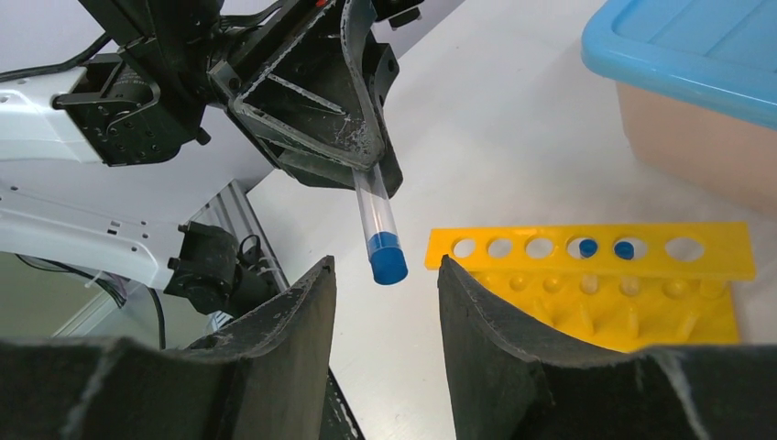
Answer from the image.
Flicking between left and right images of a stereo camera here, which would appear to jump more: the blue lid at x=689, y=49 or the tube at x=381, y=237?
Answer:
the tube
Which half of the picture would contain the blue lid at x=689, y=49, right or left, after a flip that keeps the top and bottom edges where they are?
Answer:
left
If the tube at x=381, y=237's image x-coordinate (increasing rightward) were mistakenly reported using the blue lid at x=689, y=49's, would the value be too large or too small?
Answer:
too large
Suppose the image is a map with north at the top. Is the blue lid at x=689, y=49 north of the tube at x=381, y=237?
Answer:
yes
